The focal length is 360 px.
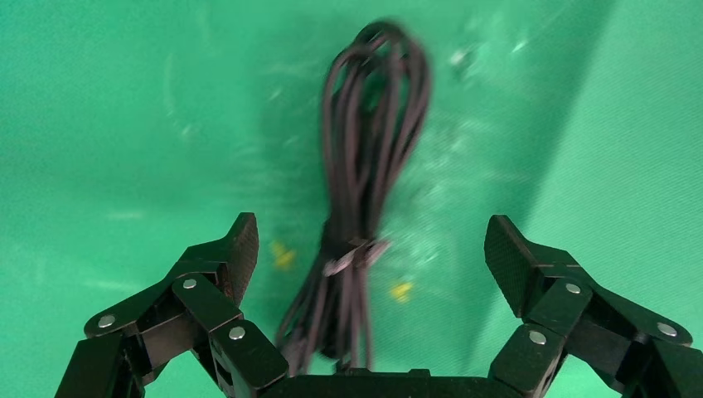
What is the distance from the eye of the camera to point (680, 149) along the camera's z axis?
0.552 feet

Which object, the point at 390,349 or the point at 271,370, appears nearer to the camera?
the point at 271,370

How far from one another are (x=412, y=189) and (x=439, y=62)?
2.37 inches

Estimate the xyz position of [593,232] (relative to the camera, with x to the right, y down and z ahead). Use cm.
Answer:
(12.0, 1.5, 17.9)

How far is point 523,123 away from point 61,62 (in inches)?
8.82

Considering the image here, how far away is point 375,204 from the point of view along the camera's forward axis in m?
0.166

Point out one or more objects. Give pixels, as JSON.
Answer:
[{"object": "data cable", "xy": [369, 166]}]

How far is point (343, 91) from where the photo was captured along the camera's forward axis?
0.515 ft

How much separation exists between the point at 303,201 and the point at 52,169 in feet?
0.433

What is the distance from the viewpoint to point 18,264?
199 mm

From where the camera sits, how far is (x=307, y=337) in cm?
18.3

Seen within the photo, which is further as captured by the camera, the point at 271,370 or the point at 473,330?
the point at 473,330

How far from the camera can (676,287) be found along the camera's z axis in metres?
0.183

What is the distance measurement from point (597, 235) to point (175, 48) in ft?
0.740

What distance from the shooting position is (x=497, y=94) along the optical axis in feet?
0.547

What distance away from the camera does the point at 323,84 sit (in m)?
0.170

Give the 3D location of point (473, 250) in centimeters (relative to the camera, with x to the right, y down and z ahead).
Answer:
(6.2, 2.4, 18.4)
